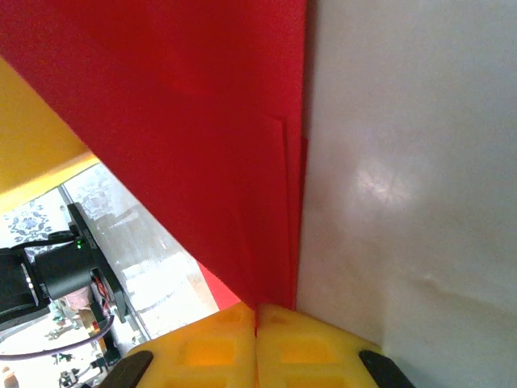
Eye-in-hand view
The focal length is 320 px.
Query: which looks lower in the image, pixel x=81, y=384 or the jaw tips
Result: Pixel x=81, y=384.
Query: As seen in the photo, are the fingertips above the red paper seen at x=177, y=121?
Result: No.
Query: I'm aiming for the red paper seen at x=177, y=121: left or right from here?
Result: Left.
